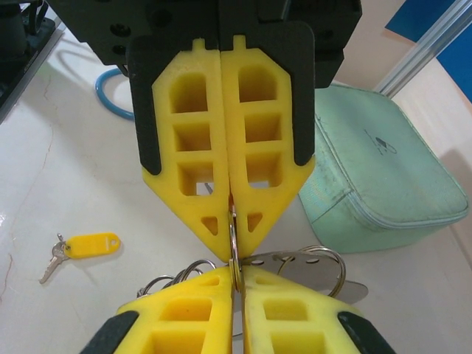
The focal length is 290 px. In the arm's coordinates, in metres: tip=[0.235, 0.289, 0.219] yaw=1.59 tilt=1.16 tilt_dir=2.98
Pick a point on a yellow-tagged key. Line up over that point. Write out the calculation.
Yellow-tagged key: pixel (89, 247)
Spot straight below the gripper: (141, 352)
Offset right in the image ≈ -0.065 m
Offset up in the image ≈ 0.082 m
Image right, in the arm's axes = (cos(yaw), sin(yaw)) = (cos(1.59), sin(1.59)) = (-0.019, 1.000)
Image up, in the arm's axes = (-sin(yaw), cos(yaw)) = (-1.000, -0.019)
Move = offset right × image right + offset up × image up = -0.065 × (-0.019, 1.000) + 0.082 × (-1.000, -0.019) = (-0.081, -0.067) m
New position = tip + move = (0.235, 0.289) + (-0.081, -0.067) = (0.154, 0.222) m
Distance to move = √((-0.081)² + (-0.067)²) = 0.105 m
Lined up already (within 0.02 m)? 0.105 ≥ 0.02, so no
